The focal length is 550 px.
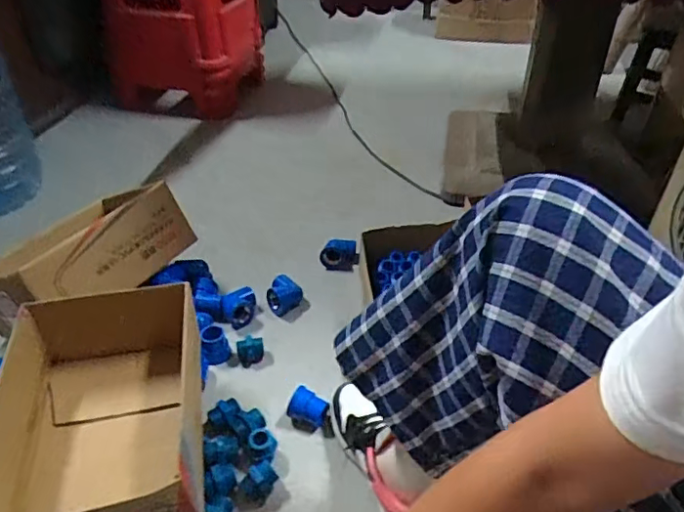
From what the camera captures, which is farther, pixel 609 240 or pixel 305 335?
pixel 305 335

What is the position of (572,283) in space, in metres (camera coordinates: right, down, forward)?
(0.160, 0.019, 0.381)

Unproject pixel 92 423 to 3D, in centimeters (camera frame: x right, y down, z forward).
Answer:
(-33.4, 22.4, 73.5)

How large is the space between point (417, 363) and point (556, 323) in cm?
17.2

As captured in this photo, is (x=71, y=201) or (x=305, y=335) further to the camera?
(x=71, y=201)

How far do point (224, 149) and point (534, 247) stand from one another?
3.652ft

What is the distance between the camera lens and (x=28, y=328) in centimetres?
74.1

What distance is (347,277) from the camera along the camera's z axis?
3.536ft

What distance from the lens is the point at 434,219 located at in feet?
4.352

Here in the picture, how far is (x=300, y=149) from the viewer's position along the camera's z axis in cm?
138.2

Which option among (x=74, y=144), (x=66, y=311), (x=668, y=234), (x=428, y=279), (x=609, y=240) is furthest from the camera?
(x=74, y=144)

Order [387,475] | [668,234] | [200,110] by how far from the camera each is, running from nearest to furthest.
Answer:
[387,475]
[668,234]
[200,110]

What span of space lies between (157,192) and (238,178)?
0.465 meters

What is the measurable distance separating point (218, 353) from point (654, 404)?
73.5 centimetres

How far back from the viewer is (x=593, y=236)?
0.381m

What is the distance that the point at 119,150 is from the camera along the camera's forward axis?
4.545 feet

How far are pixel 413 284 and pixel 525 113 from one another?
1017 mm

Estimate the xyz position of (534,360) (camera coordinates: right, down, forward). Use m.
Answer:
(0.137, 0.074, 0.392)

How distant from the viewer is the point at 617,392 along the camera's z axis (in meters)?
0.284

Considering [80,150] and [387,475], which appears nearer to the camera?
[387,475]

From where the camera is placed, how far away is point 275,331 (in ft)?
3.153

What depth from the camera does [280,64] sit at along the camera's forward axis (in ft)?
7.803

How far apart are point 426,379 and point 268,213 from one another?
918 mm
